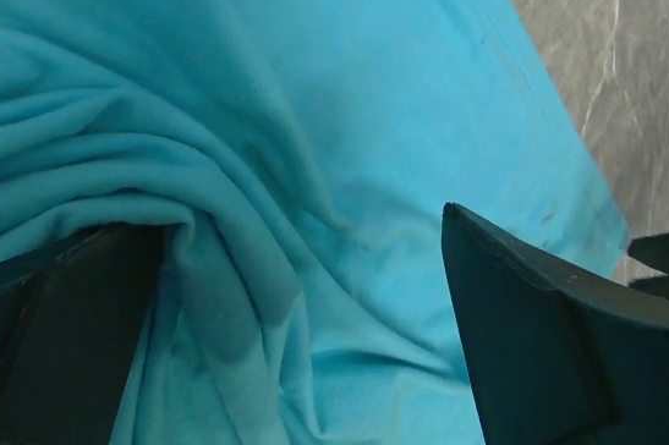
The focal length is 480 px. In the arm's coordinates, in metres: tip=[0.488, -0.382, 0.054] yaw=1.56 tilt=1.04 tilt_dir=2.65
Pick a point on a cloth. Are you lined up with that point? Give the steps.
Cloth: pixel (269, 59)
Spot straight below the gripper: (264, 204)
Gap right in the picture ≈ 0.005 m
Gap up in the picture ≈ 0.053 m
Picture right, in the arm's axes = (cos(yaw), sin(yaw)) = (cos(1.56), sin(1.56)) = (0.011, 1.000)
Picture up, in the arm's axes = (-sin(yaw), cos(yaw)) = (-1.000, 0.011)
Move = gap right × picture right + gap up × picture up = 0.005 × (0.011, 1.000) + 0.053 × (-1.000, 0.011) = (-0.053, 0.006) m
Target = tip + move = (0.488, -0.382) + (-0.053, 0.006) = (0.435, -0.376) m
Length of the move = √((-0.053)² + 0.006²) = 0.053 m
Lined up (within 0.02 m)? 0.053 ≥ 0.02, so no
